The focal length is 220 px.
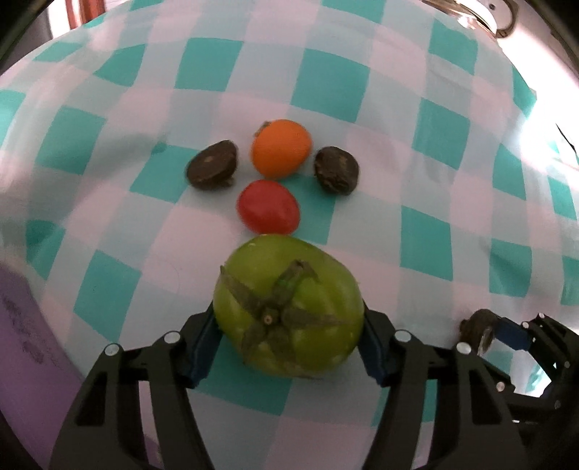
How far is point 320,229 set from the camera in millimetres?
157

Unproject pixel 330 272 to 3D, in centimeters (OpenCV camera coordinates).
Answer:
(1.7, 1.4, 8.9)

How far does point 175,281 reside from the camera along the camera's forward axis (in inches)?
5.22

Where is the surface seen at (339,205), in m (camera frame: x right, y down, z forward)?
(0.039, -0.025, 0.165)

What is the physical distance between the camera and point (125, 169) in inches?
5.59

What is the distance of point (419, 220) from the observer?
0.17m

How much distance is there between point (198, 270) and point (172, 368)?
0.278 feet

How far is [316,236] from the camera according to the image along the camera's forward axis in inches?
6.09

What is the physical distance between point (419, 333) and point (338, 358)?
0.09 metres

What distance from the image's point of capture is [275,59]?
0.12 meters

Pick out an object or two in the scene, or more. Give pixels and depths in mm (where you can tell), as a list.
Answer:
- red tomato [268, 212]: 131 mm
- large green tomato [290, 307]: 80 mm
- orange fruit [282, 148]
- shiny metal lid [481, 17]

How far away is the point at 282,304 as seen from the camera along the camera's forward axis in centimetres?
8.1

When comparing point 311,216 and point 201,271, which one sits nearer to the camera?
point 201,271

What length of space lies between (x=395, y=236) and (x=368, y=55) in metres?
0.14

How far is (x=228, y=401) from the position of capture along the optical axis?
104mm

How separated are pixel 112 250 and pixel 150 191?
0.06 m
